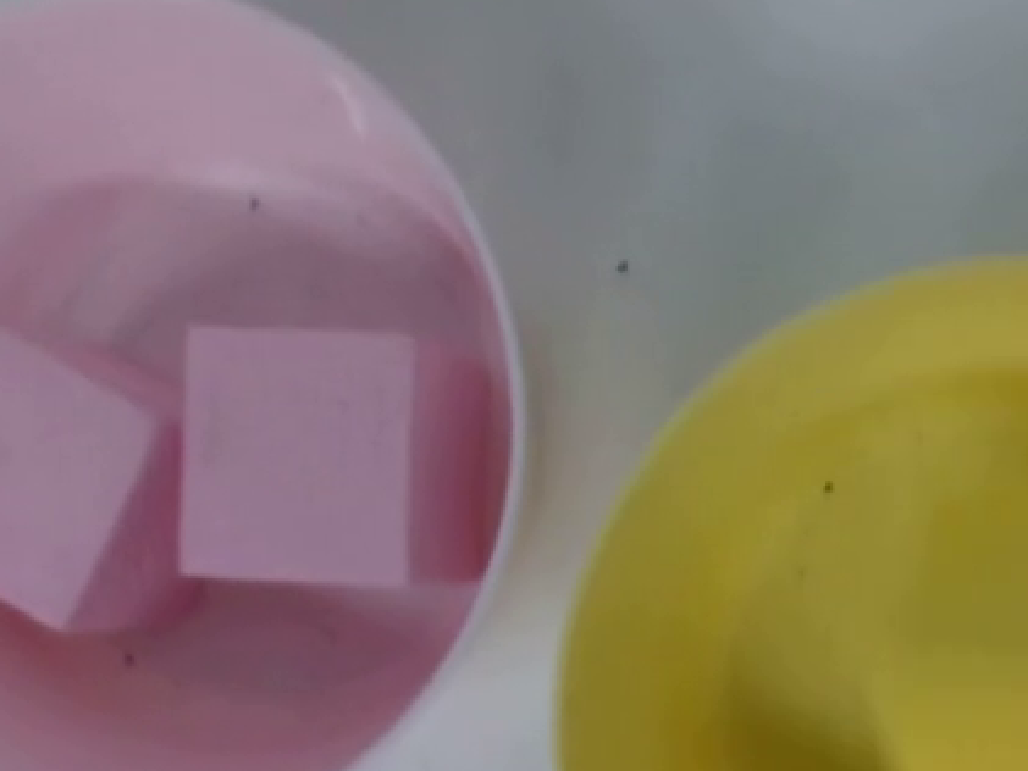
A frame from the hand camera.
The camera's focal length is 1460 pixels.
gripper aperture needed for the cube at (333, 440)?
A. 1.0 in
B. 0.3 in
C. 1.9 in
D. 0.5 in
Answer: C
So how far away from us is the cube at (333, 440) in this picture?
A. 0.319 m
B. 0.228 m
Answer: B
